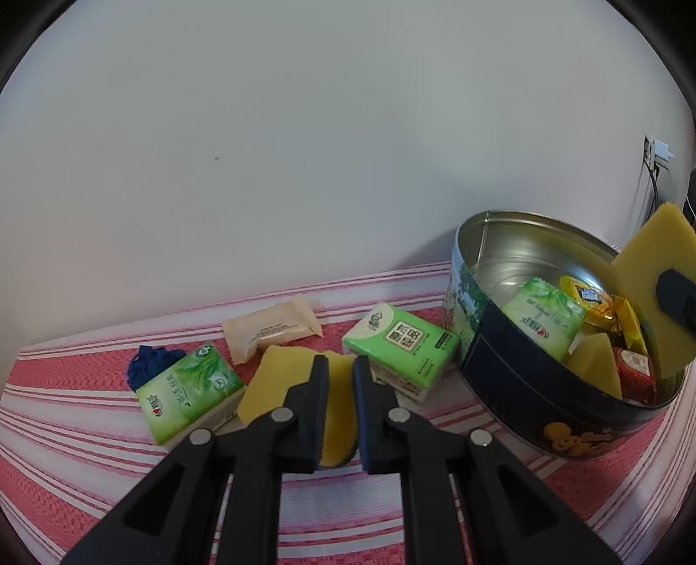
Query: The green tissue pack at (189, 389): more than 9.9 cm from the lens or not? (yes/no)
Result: yes
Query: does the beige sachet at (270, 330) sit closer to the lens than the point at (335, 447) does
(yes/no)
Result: no
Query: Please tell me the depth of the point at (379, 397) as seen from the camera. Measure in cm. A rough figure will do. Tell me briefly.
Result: Depth: 9 cm.
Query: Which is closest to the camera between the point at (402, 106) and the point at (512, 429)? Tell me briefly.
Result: The point at (512, 429), I think.
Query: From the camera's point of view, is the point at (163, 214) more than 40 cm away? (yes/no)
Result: no
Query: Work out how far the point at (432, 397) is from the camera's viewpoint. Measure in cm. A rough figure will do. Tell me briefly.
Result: Maybe 18 cm.
